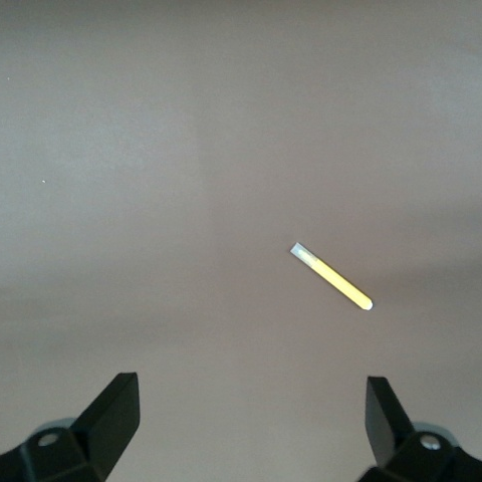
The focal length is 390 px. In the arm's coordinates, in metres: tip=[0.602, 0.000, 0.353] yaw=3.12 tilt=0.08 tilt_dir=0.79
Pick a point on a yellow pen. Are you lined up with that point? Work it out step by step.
Yellow pen: at (331, 276)
Spot straight below the gripper: (285, 241)
Offset right in the picture ≈ 0.061 m
Offset up in the picture ≈ -0.046 m
Picture right, in the arm's axes = (cos(yaw), sin(yaw)) = (cos(3.12), sin(3.12)) = (-1.000, 0.022)
Picture up, in the arm's axes = (-sin(yaw), cos(yaw)) = (-0.022, -1.000)
Move = offset right × picture right + offset up × picture up = 0.061 × (-1.000, 0.022) + (-0.046) × (-0.022, -1.000) = (-0.060, 0.047) m
New position = tip + move = (0.602, 0.000) + (-0.060, 0.047) = (0.542, 0.047) m
Length of the move = √((-0.060)² + 0.047²) = 0.076 m
Lined up (within 0.02 m)? 0.076 ≥ 0.02, so no
